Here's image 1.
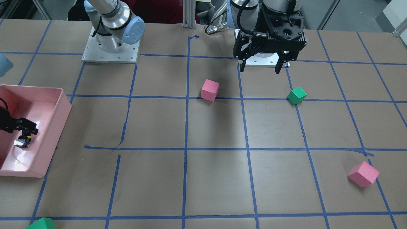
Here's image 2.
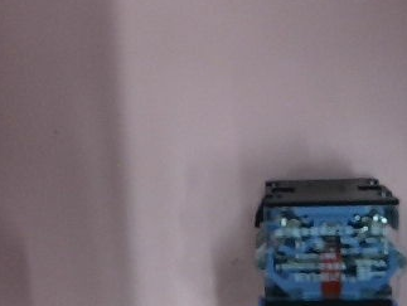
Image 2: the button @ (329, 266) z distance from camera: 5.4 inches
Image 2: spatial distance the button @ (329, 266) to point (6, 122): 3.9 inches
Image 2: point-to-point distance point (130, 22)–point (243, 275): 3.1 inches
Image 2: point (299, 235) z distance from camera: 5.5 inches
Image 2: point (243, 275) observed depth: 6.8 inches
